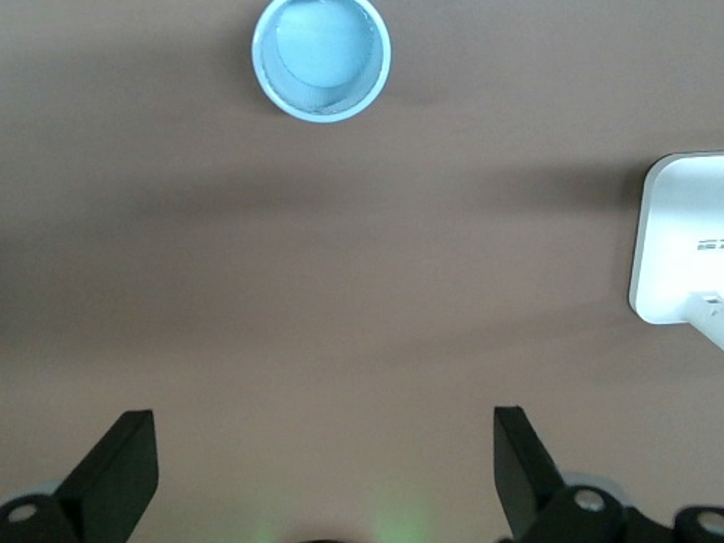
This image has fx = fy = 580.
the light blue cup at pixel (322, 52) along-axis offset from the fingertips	0.314 m
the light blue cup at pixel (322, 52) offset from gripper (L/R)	left 0.019 m
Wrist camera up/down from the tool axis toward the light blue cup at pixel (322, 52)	up
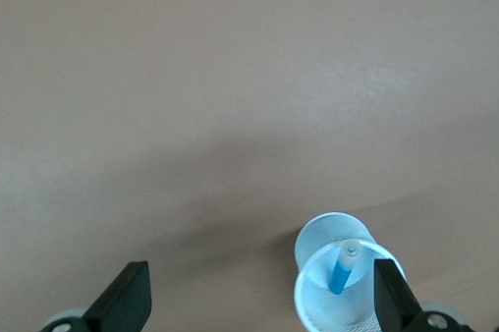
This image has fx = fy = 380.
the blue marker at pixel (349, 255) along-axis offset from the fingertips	0.131 m
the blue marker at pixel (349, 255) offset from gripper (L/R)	right 0.061 m
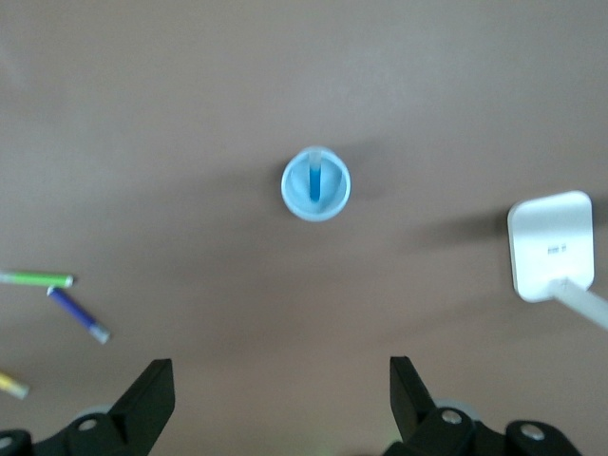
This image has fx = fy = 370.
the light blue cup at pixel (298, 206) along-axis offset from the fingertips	0.356 m
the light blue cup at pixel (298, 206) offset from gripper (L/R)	right 0.004 m
